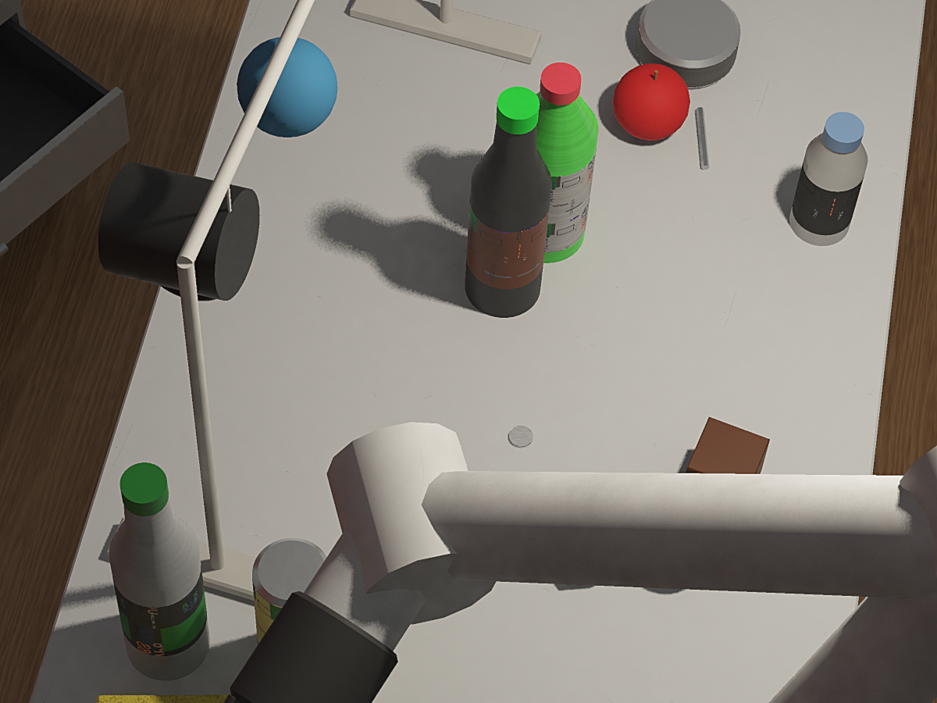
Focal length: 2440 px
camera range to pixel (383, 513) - 1.41 meters
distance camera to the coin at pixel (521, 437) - 1.85 meters
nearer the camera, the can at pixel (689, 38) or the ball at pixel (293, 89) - The ball
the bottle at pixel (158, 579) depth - 1.61 meters
